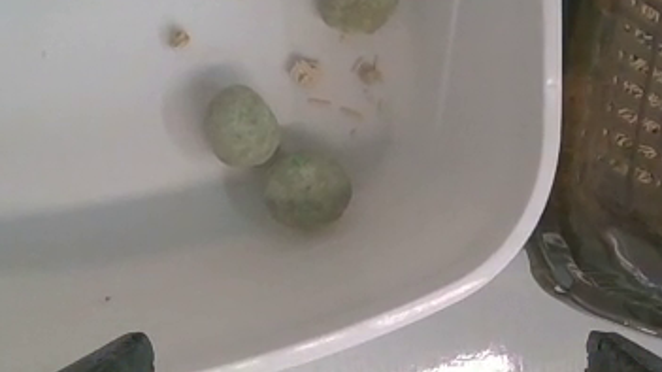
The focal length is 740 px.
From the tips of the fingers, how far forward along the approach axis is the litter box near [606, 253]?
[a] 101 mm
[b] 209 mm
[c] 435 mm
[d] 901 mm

a

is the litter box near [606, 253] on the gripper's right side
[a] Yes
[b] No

a

